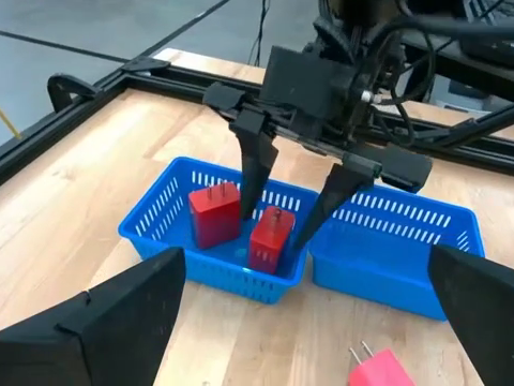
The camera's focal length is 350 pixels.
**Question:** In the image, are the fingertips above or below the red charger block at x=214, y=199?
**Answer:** The fingertips appear below the red charger block at x=214, y=199 in the image.

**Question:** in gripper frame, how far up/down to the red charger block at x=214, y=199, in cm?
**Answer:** You'd move 5.4 cm down.

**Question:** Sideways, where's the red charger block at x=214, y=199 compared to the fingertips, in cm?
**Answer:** Approximately 6.4 cm left.

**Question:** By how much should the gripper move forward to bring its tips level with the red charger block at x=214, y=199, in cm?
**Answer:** The red charger block at x=214, y=199: 19.7 cm.

